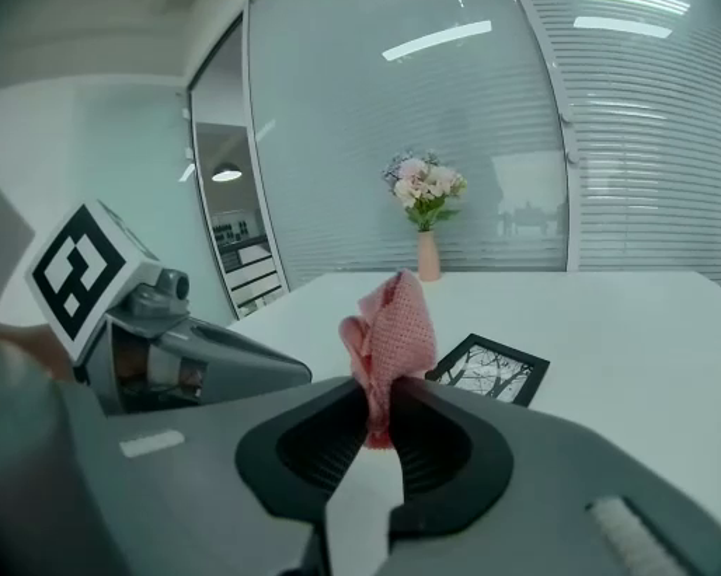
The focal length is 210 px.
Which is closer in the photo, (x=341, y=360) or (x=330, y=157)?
(x=341, y=360)

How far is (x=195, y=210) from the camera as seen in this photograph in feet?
4.380

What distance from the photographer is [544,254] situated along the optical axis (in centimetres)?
41.0

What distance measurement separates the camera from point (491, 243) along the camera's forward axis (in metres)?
0.478

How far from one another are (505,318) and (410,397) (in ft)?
0.998

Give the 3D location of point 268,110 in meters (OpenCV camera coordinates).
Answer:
(-0.402, -0.733, 0.684)

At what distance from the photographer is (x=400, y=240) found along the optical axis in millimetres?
618

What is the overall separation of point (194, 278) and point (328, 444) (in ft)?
5.891

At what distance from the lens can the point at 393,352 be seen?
102mm

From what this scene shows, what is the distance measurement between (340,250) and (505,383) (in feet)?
2.158

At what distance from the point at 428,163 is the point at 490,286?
305 mm

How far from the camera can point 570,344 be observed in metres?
0.207

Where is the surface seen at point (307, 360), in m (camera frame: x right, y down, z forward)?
(-0.083, 0.115, 0.325)

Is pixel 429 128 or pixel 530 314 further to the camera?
pixel 429 128

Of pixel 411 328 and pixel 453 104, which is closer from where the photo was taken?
pixel 411 328

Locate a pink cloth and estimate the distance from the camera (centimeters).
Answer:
[387, 334], 10.4 centimeters

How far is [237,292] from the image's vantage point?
5.919 ft

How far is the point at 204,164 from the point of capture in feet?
4.527
